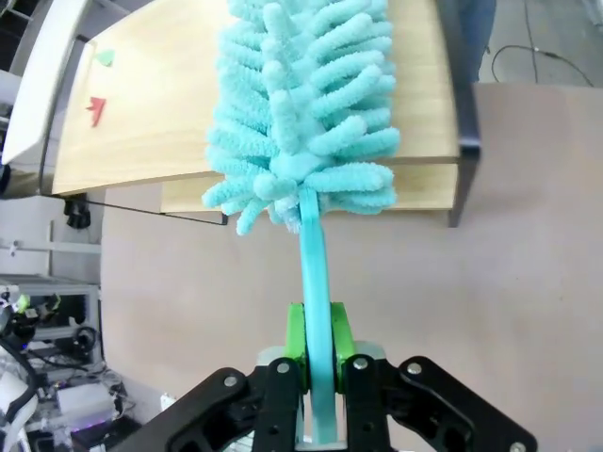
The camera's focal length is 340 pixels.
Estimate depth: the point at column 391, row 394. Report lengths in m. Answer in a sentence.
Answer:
I'd estimate 0.106 m.
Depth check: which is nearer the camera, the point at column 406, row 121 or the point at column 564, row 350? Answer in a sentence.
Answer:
That's the point at column 406, row 121.
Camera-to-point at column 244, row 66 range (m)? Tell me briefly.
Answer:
About 0.140 m.
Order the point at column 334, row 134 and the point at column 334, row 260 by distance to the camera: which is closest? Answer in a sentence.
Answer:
That's the point at column 334, row 134.
